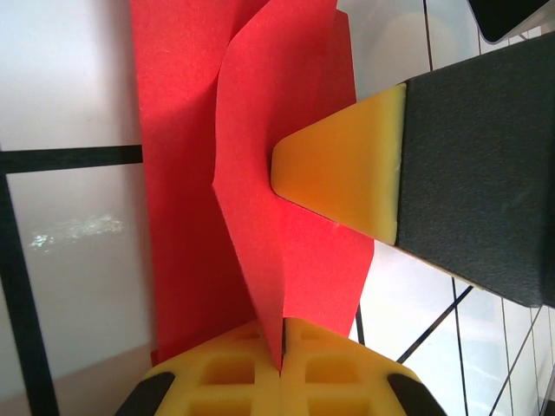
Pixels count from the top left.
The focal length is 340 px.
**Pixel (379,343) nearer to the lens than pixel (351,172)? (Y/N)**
N

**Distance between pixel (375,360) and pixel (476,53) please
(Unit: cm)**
Straight line: 27 cm.

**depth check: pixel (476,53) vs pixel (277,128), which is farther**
My answer is pixel (476,53).

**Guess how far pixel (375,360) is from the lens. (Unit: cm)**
Depth: 7 cm.

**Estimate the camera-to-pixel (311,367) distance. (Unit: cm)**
The camera is 7 cm from pixel (311,367).

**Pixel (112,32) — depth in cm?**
It's 7 cm away.

